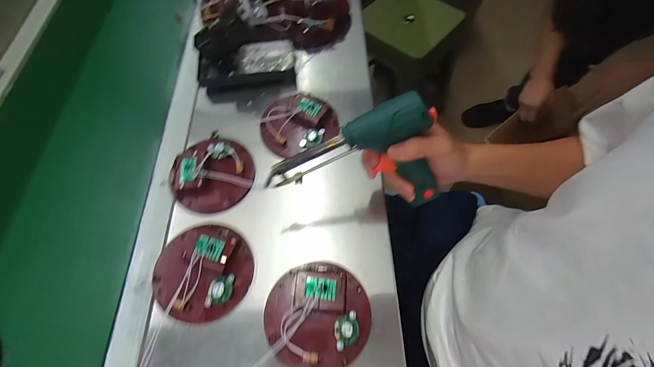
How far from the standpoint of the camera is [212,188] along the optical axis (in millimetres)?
432

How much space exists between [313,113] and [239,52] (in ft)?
0.700

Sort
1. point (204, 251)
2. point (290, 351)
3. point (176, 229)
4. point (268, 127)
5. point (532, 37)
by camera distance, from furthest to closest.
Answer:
point (532, 37)
point (268, 127)
point (176, 229)
point (204, 251)
point (290, 351)

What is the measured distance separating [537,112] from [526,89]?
7.6 centimetres

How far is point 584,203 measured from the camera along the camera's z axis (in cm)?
24.6

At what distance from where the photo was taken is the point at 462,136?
148.8 centimetres

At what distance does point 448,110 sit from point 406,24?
1.965 feet

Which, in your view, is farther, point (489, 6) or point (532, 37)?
point (532, 37)

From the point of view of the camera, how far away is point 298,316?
1.115 ft

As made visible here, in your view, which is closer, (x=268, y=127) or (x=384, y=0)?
(x=268, y=127)

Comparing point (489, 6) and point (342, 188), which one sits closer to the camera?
point (342, 188)

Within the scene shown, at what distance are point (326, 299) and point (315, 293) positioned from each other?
1.4cm

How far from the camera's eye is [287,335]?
334mm

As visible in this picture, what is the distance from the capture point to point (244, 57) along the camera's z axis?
0.563m

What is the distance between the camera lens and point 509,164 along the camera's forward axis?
0.365m

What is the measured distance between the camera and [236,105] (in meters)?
0.581

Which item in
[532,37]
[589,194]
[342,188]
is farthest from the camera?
[532,37]

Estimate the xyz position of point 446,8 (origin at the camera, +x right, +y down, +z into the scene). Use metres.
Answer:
(0.411, -0.605, 1.033)

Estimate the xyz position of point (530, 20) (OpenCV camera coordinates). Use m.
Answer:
(0.957, -0.767, 1.398)

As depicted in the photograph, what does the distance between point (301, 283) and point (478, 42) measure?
57.46 inches

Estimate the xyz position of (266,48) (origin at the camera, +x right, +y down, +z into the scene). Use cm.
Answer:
(-11.2, -25.0, 56.0)

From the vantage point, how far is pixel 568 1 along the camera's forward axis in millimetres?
398

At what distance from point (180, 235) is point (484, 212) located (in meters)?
0.475
